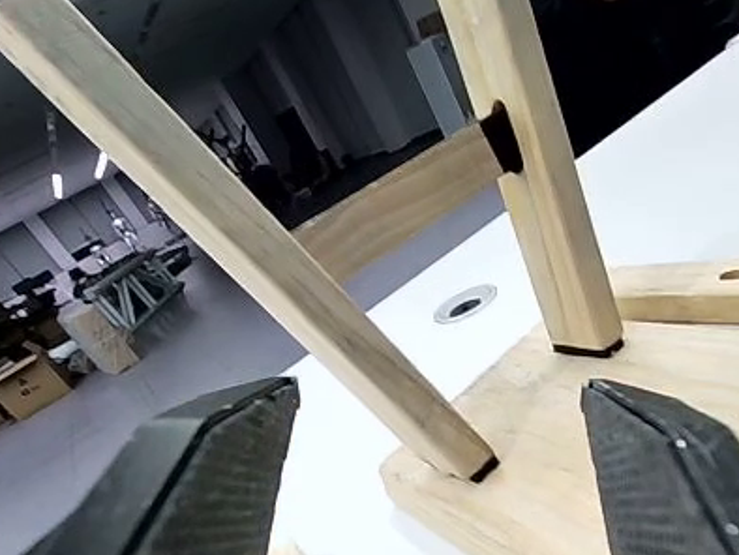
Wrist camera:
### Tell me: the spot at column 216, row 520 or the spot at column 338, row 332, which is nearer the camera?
The spot at column 216, row 520.

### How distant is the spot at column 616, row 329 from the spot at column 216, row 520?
0.229 m.

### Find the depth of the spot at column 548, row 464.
0.207 m.

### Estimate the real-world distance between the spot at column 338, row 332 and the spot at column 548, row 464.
0.096 m.

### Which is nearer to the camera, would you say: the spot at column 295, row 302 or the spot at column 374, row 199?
The spot at column 295, row 302.

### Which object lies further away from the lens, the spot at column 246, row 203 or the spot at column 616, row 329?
The spot at column 616, row 329.

